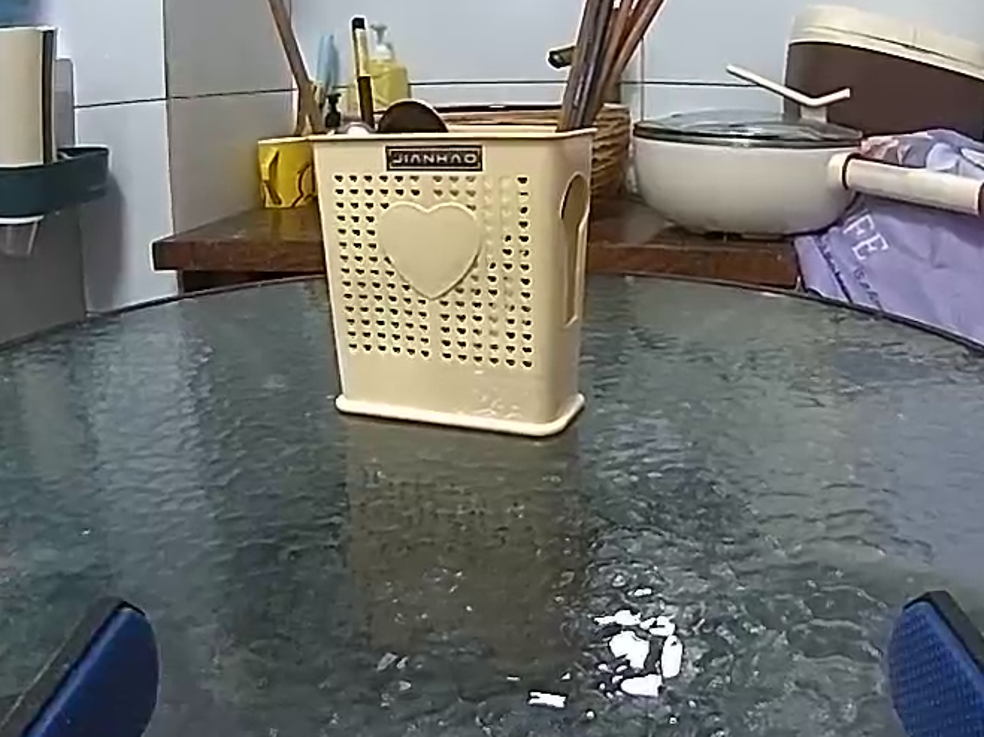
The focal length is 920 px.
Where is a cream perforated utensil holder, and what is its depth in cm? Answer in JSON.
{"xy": [450, 237], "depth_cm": 46.5}
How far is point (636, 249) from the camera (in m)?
1.017
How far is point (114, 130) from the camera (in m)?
1.164
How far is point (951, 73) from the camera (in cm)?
110.7
